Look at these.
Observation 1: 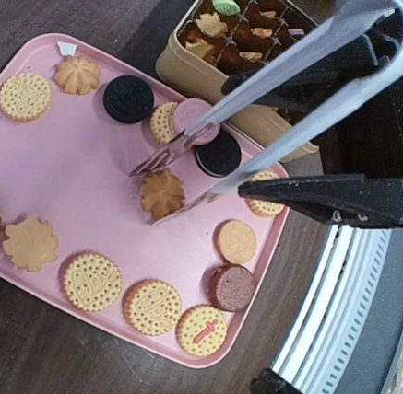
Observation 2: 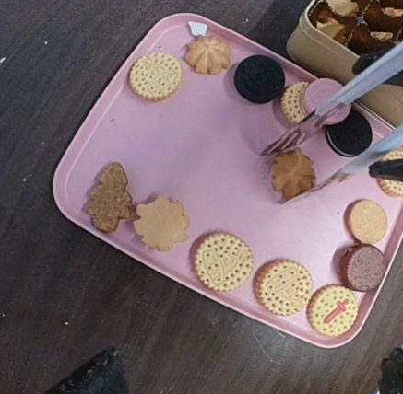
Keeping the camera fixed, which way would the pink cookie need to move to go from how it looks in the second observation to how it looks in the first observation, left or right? Left
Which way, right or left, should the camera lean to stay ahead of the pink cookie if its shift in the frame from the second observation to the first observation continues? Left
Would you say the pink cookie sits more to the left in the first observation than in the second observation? Yes
